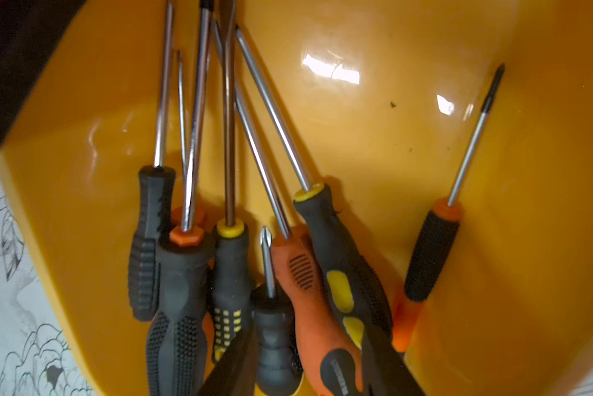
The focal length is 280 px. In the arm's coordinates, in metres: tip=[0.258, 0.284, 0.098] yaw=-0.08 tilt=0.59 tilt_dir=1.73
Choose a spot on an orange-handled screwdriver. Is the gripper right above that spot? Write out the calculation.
Orange-handled screwdriver: pixel (315, 303)
Where the gripper would land: (322, 310)
Offset right in the picture ≈ -0.003 m
Offset up in the picture ≈ 0.003 m
Picture right, in the arm's axes = (cos(yaw), sin(yaw)) = (cos(-0.08), sin(-0.08)) = (0.997, -0.080)
Picture up, in the arm's axes = (-sin(yaw), cos(yaw)) = (0.080, 0.997)
Move = offset right · picture right + offset up · picture up = -0.003 · (0.997, -0.080) + 0.003 · (0.080, 0.997) = (-0.003, 0.003) m
Goal = tip + move = (0.258, 0.284) + (-0.003, 0.003) = (0.255, 0.287) m
Length of the move = √((-0.003)² + 0.003²) = 0.004 m
Lined up (within 0.02 m)? 0.004 < 0.02, so yes
